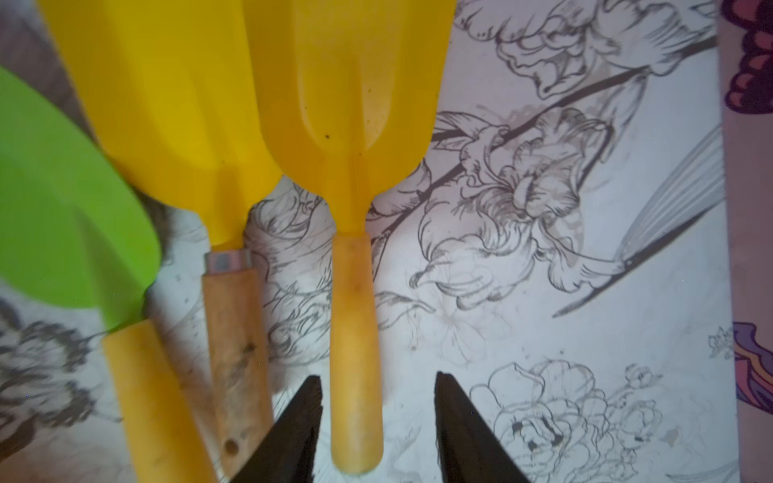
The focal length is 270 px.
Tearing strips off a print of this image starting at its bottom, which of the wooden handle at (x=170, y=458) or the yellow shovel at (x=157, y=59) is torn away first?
the wooden handle
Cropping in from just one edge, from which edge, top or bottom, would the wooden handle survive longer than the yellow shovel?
top
